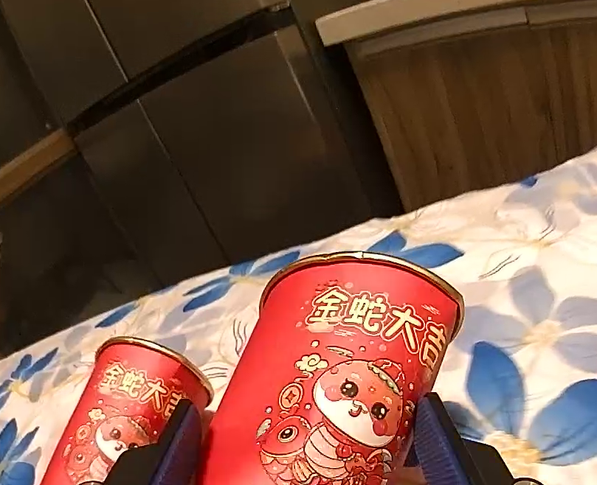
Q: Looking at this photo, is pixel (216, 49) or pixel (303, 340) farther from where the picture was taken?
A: Pixel (216, 49) is the farther one.
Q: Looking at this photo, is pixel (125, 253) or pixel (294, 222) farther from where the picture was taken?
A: Pixel (125, 253) is the farther one.
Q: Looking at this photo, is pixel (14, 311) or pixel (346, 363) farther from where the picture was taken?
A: Pixel (14, 311) is the farther one.
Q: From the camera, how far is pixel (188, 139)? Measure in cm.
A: 83.8cm.
